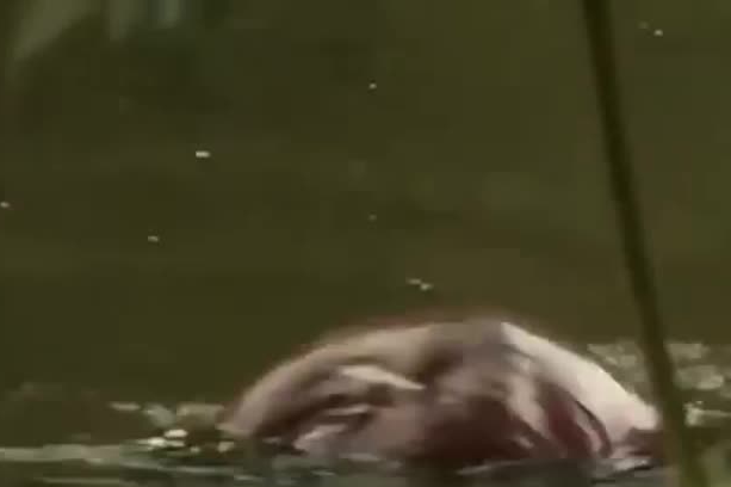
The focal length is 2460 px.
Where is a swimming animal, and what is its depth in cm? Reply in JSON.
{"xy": [444, 398], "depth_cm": 170.1}
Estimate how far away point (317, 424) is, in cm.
171.5
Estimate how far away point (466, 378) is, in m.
1.71
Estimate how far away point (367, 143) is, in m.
1.83
